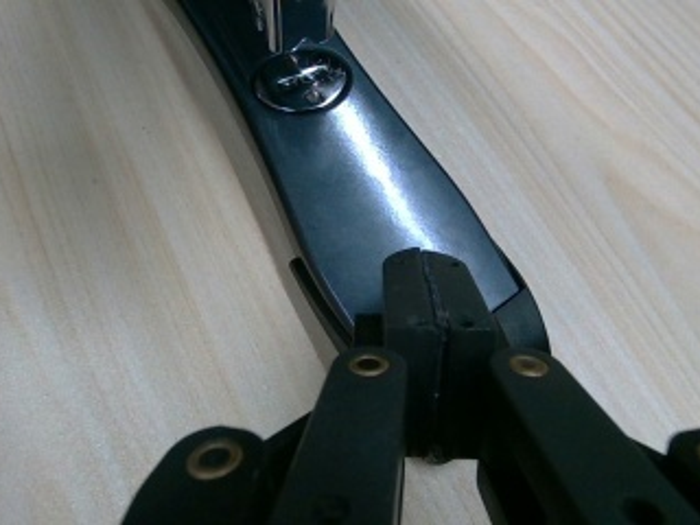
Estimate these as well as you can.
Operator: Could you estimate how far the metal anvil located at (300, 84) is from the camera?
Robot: 13.8 cm
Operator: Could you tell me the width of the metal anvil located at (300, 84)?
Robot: 2.8 cm
